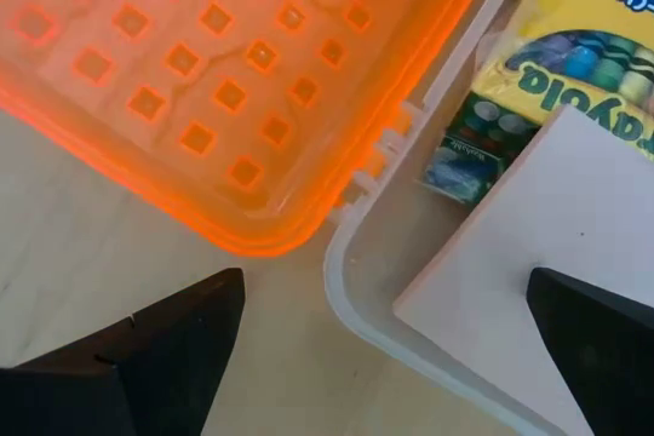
gap between jaw tips and the yellow-green crayon box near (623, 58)? Use cm.
Answer: About 9.8 centimeters
how much do we translate the arm in the plane at right angles to the fingers to target the lid
Use cm.
Answer: Left by 5.1 centimeters; up by 4.9 centimeters
